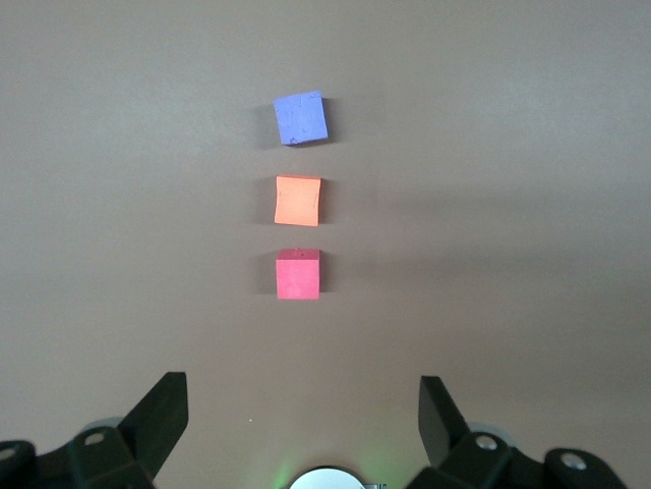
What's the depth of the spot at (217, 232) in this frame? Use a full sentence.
The estimated depth of the spot at (217, 232) from the camera is 60.1 centimetres.
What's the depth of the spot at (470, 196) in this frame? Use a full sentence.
The estimated depth of the spot at (470, 196) from the camera is 59.1 centimetres.
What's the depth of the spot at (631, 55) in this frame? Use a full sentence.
The estimated depth of the spot at (631, 55) from the camera is 54.7 centimetres.
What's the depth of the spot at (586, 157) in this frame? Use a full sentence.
The estimated depth of the spot at (586, 157) from the camera is 57.9 centimetres.
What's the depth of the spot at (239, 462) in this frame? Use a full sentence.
The estimated depth of the spot at (239, 462) from the camera is 69.7 centimetres.
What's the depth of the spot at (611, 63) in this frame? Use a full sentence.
The estimated depth of the spot at (611, 63) from the camera is 55.0 centimetres.
